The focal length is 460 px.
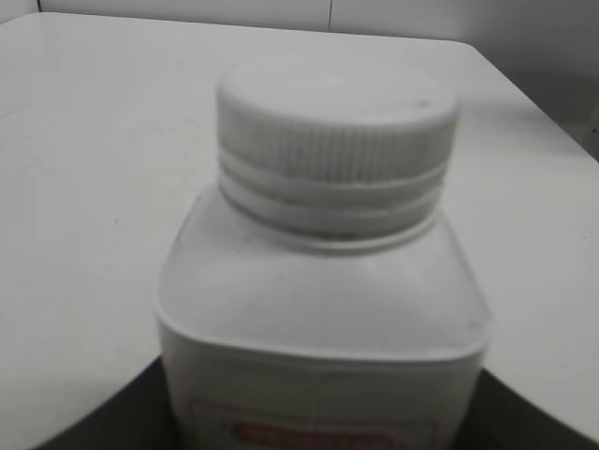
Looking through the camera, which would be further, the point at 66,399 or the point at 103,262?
the point at 103,262

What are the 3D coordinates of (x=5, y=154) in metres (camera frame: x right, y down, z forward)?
(-0.178, -0.033, 0.281)

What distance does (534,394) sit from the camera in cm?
16.5

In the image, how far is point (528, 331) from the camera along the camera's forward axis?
19.2cm

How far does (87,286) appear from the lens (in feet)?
0.637

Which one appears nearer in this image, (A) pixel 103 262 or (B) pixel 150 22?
(A) pixel 103 262

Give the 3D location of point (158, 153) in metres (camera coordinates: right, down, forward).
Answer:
(-0.091, -0.036, 0.298)

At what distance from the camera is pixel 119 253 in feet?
0.699

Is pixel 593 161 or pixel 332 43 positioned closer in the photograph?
pixel 593 161

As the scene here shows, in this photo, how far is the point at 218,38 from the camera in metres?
0.531

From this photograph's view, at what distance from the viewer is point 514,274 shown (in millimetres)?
223

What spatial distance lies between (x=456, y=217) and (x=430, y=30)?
436 mm

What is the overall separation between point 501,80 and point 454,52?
0.329ft

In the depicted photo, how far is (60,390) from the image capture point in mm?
152

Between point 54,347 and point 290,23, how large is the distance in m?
0.535

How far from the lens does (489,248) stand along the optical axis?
239 mm

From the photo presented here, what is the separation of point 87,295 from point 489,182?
0.241m
